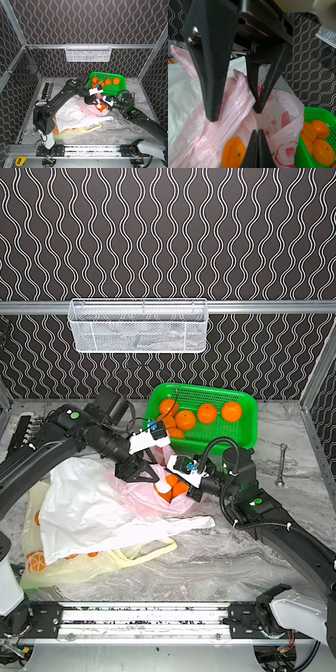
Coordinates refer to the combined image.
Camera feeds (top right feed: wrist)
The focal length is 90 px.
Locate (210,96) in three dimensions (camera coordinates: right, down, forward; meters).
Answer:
(-0.030, 0.008, 0.072)

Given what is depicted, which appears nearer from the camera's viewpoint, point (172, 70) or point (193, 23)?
point (193, 23)

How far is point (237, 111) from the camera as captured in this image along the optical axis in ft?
0.330

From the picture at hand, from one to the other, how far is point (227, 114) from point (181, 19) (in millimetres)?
660

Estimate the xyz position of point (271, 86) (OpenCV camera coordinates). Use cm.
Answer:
(2.3, 0.2, 10.6)

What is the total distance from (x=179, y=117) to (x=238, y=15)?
28.5cm

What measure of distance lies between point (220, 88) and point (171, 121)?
0.248 meters

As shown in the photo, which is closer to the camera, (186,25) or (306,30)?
(186,25)

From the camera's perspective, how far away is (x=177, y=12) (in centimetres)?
50.7

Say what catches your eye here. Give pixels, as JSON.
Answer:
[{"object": "pink plastic bag", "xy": [215, 130]}]

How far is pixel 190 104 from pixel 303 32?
2.256 ft

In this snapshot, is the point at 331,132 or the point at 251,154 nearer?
the point at 251,154

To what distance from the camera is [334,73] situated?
1.419ft

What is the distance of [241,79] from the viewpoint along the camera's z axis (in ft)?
0.360

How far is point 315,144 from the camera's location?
0.331 m

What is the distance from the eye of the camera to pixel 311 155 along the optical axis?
0.947 ft

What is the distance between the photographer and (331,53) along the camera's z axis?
441mm

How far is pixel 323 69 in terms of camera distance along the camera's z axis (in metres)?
0.474
